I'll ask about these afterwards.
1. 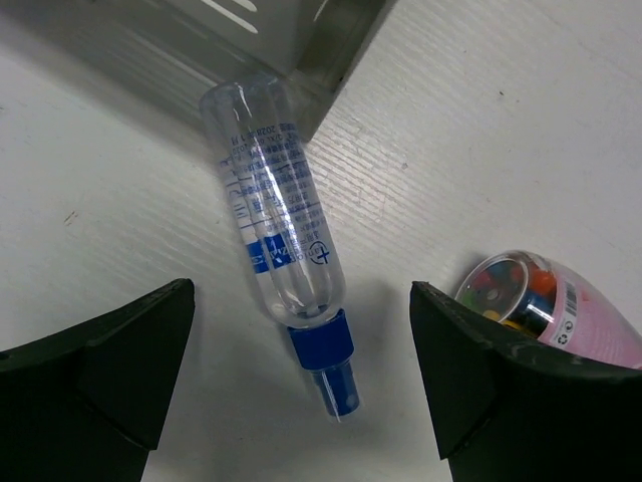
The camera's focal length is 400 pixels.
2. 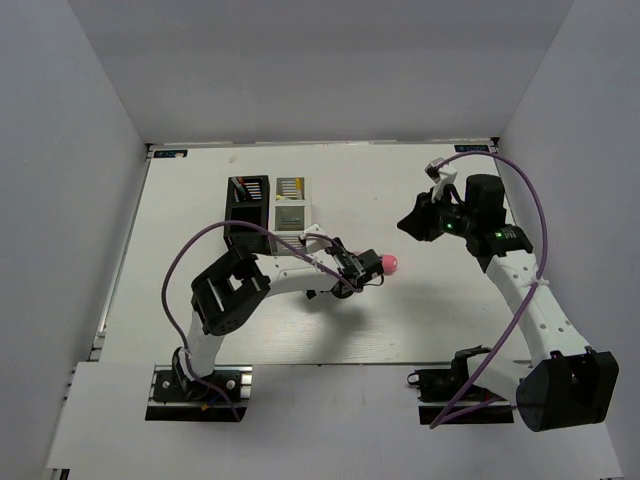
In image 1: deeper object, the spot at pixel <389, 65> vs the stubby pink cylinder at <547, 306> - the spot at pixel <389, 65>
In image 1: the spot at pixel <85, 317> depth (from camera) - 159 mm
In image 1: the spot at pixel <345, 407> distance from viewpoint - 152 mm
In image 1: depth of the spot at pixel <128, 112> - 156 mm
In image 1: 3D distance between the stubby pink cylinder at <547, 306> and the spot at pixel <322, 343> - 79 mm
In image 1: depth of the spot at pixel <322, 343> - 146 mm
